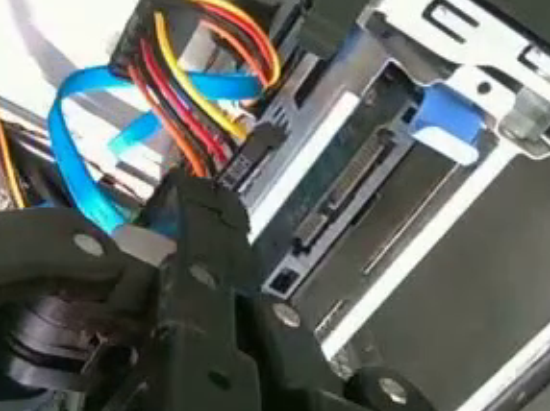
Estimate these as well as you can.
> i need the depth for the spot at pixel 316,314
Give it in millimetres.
Maybe 222 millimetres.
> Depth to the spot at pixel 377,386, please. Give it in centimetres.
The spot at pixel 377,386 sits about 11.9 centimetres away.
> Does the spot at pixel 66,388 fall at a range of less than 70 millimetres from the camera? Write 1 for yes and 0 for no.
0
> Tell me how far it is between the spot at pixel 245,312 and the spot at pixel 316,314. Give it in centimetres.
9.8 centimetres
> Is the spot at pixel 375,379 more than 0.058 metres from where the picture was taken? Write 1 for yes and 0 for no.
1
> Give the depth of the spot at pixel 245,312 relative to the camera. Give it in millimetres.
Around 126 millimetres.
